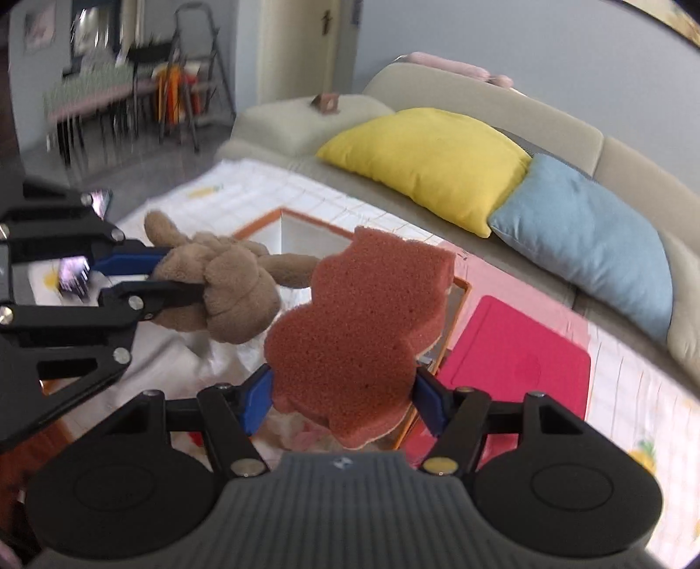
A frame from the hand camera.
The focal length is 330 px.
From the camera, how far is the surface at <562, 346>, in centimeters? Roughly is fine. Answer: Somewhere near 23 centimeters.
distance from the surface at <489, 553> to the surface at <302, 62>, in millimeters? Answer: 3001 millimeters
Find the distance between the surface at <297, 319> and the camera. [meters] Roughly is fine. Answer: Looks like 0.14 meters.
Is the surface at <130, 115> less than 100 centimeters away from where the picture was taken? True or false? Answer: False.
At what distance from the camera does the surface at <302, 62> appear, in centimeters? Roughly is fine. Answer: About 224 centimeters.
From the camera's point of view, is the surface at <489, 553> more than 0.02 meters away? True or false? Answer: True.
